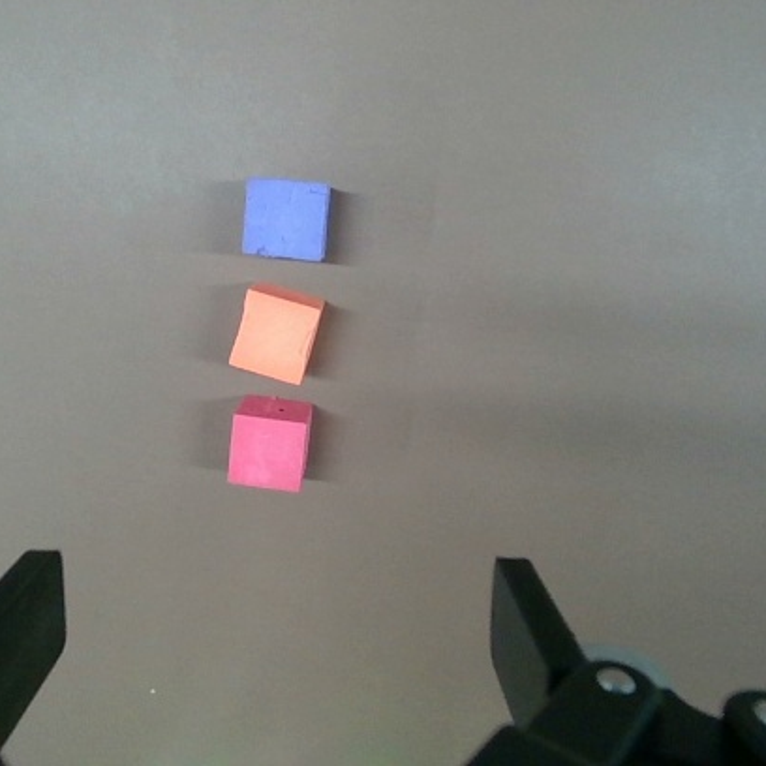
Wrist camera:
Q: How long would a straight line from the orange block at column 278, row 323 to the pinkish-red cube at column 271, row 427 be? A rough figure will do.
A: 83 millimeters
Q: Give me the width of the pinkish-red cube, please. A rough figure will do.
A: 60 millimeters
